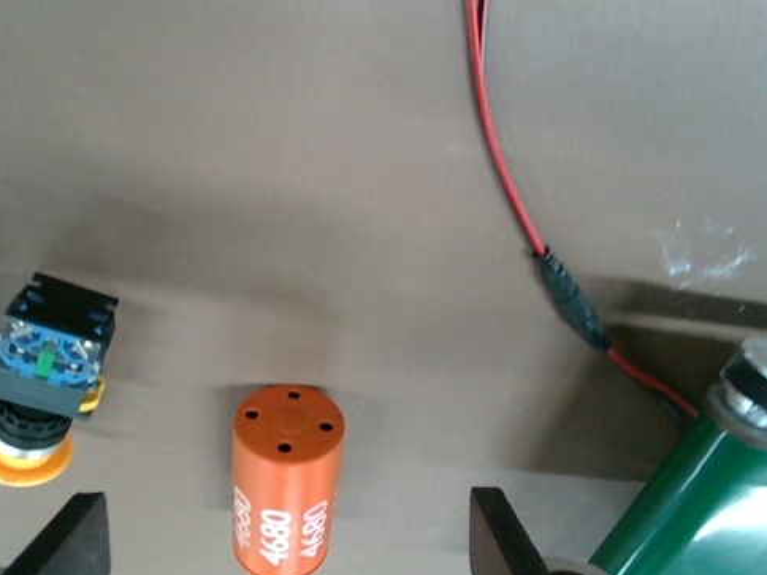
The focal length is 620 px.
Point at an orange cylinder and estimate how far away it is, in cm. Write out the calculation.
Location: (289, 430)
Edges: (235, 484), (336, 484)
Apparent span = 336 - 235 = 101 px
Physical span: about 4.1 cm
Distance from the camera = focal length * physical span / apparent span = 620 * 4.1 / 101 = 25.2 cm
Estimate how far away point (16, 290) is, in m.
0.234
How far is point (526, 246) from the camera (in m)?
0.237
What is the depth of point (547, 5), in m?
0.190
